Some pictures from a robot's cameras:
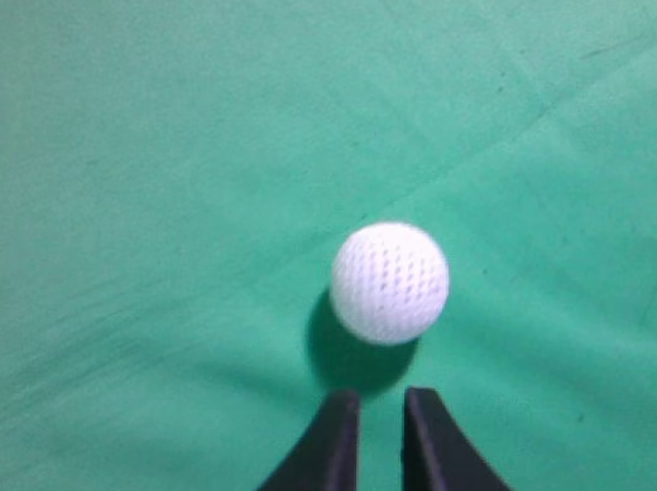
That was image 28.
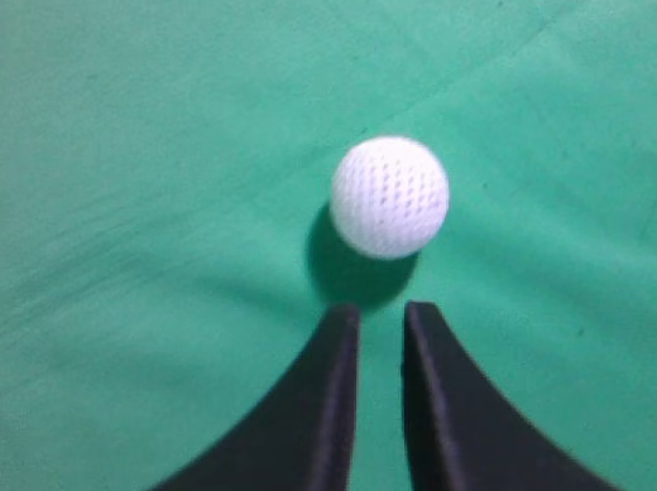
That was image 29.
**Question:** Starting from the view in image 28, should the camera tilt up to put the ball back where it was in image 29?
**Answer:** No

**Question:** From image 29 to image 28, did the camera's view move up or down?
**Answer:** Up

